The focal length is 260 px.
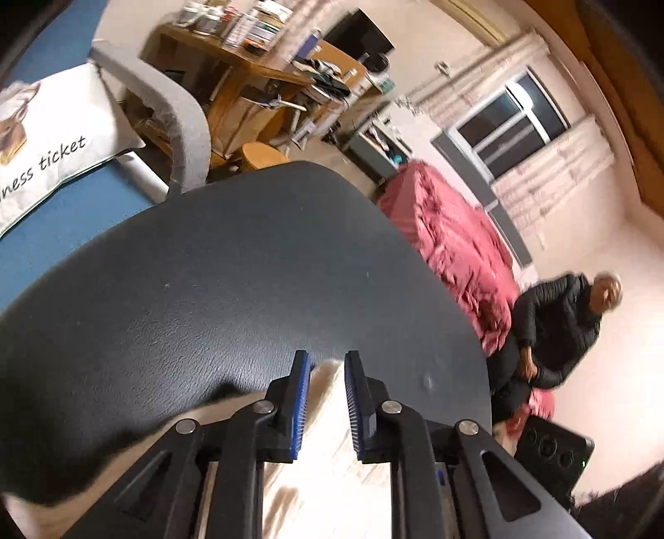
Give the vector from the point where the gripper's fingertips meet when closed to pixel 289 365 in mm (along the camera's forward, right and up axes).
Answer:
(47, -26, -20)

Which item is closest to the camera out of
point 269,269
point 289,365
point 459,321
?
point 289,365

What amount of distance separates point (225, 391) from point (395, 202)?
4.646 ft

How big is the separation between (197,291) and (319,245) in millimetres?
149

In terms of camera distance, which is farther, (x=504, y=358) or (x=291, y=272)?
(x=504, y=358)

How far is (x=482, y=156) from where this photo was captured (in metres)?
2.06

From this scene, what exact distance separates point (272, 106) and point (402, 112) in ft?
5.90

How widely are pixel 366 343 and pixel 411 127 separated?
8.202 feet

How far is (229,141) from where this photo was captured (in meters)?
0.79

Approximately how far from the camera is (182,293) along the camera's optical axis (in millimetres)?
152

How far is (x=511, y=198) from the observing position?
210.4cm

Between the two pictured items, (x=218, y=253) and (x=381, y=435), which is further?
(x=218, y=253)

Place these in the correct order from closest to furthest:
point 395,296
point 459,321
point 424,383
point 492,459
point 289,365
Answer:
point 492,459 → point 289,365 → point 424,383 → point 395,296 → point 459,321

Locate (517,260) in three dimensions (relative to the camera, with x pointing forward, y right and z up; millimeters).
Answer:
(2398, 2273, 355)

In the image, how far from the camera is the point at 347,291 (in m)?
0.26

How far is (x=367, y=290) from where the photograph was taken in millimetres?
288

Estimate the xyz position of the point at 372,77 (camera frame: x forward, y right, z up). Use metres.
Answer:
(1.503, 0.374, 1.705)

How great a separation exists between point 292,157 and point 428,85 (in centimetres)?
170.9

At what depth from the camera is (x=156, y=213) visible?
0.544 ft

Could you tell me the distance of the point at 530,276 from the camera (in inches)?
95.18

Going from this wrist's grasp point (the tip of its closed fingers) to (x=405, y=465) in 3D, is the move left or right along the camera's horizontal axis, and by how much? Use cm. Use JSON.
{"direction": "right", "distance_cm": 2.0}

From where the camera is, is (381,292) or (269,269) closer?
(269,269)

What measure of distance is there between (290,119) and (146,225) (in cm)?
138.5

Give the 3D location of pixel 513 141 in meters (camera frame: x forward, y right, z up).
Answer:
(1.820, 1.996, 1.585)

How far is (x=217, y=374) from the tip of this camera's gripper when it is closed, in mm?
69

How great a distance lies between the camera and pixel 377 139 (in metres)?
2.05

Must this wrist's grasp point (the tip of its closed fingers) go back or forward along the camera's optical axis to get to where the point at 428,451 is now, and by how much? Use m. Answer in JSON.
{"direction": "back", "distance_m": 0.076}
